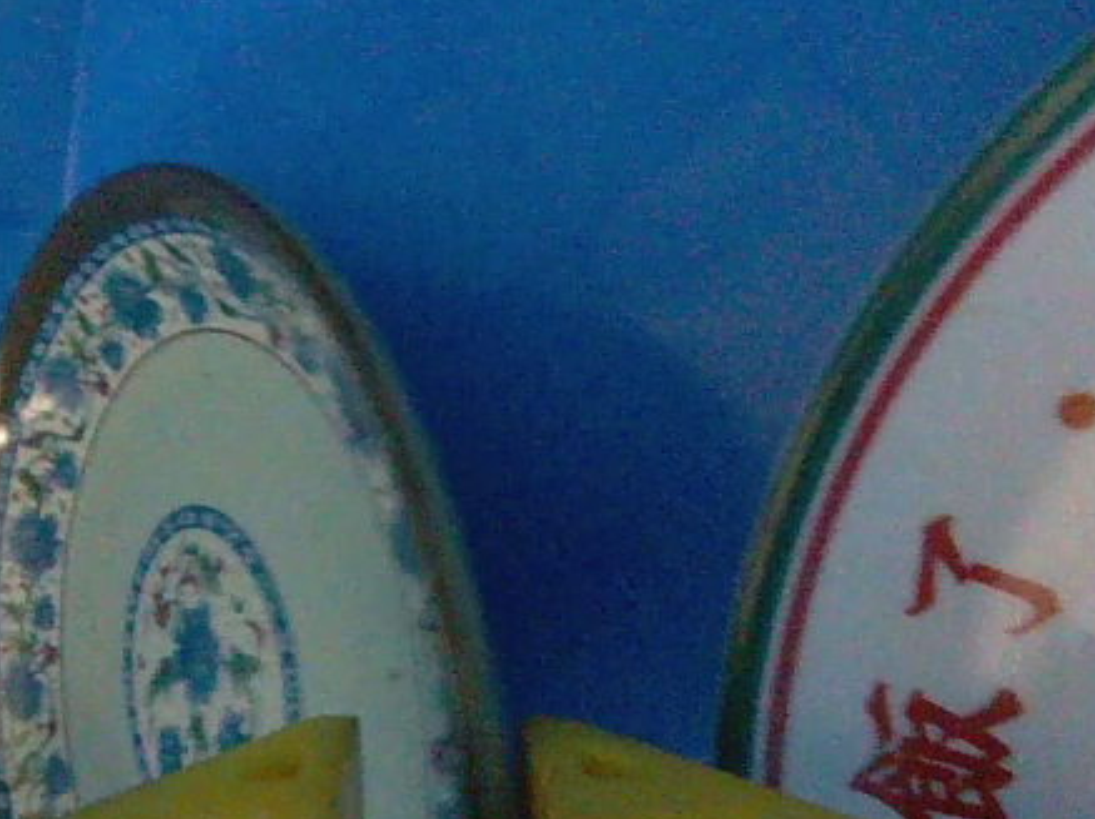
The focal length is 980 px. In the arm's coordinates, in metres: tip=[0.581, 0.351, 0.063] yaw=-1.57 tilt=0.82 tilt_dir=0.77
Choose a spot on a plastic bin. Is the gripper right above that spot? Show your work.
Plastic bin: at (607, 78)
Spot straight below the gripper: (612, 703)
Gap right in the image: about 0.004 m
Gap up in the image: about 0.077 m
Image right, in the arm's axes = (cos(yaw), sin(yaw)) = (cos(-1.57), sin(-1.57)) = (0.001, -1.000)
Image up, in the arm's axes = (-sin(yaw), cos(yaw)) = (1.000, 0.001)
Move = gap right * image right + gap up * image up = 0.004 * (0.001, -1.000) + 0.077 * (1.000, 0.001) = (0.077, -0.004) m
Goal = tip + move = (0.581, 0.351) + (0.077, -0.004) = (0.658, 0.347) m
Length of the move = sqrt(0.077^2 + (-0.004)^2) = 0.077 m
Lined up (within 0.02 m)? 0.077 >= 0.02, so no
